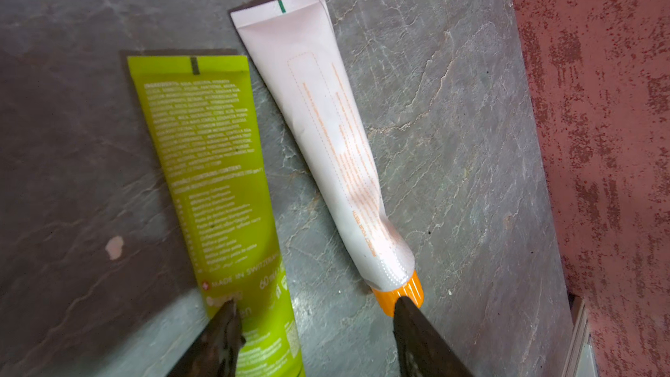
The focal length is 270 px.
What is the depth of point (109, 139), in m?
0.097
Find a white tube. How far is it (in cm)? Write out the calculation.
Pixel: (285, 30)
Edge pixels: (273, 1), (422, 298)
Size in pixels = sqrt((422 - 273)^2 + (298 - 1)^2) = 332 px
Actual size ≈ 16.9 cm
Depth = focal length * actual size / size in pixels = 270 * 16.9 / 332 = 13.7 cm
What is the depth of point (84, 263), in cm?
9.1
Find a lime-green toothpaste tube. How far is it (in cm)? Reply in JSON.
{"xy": [195, 92], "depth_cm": 10.5}
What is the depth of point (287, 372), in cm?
11.5
